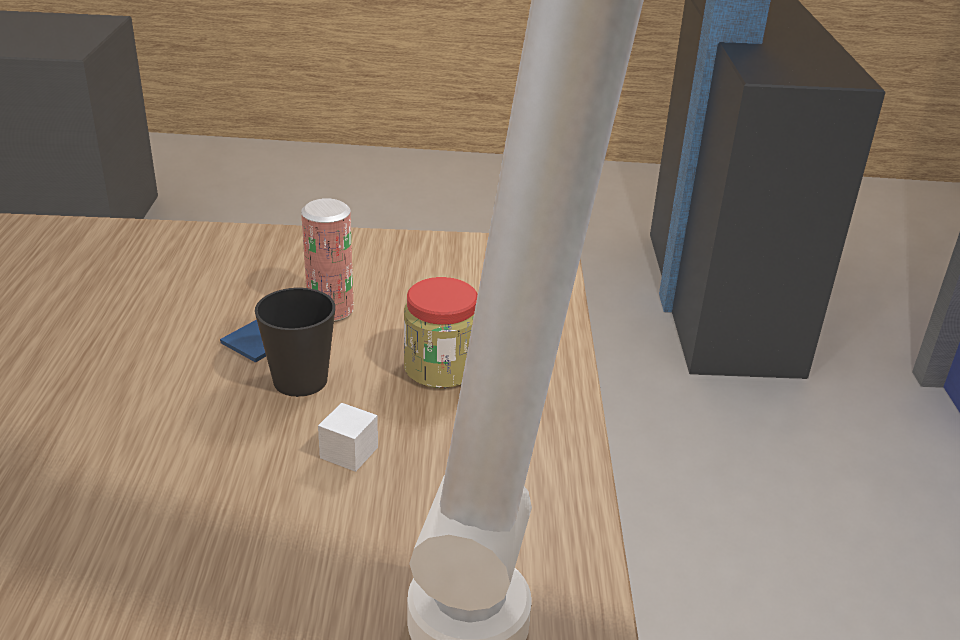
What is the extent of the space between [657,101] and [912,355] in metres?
1.289

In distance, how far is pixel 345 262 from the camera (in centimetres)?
110.0

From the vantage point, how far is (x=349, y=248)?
3.607ft

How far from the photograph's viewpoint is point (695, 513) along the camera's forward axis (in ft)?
6.668

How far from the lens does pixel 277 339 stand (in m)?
0.968

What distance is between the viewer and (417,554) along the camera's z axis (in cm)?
69.5

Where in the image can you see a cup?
[297,347]

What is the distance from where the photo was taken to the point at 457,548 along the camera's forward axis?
68.3cm

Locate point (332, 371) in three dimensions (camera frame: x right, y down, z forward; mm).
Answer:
(-157, 55, 1055)

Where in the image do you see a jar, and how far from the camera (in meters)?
(438, 330), 0.992 meters

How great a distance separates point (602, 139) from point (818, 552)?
1639 millimetres

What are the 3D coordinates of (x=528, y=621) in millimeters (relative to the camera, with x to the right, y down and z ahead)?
(37, 230, 757)

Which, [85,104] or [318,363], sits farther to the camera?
[85,104]

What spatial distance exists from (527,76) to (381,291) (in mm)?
699

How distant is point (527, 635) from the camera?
2.519 feet

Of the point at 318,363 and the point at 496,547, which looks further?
the point at 318,363

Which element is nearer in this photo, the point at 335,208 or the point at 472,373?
the point at 472,373

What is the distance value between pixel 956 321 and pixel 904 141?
1.294 meters

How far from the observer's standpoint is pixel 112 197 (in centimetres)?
274.0
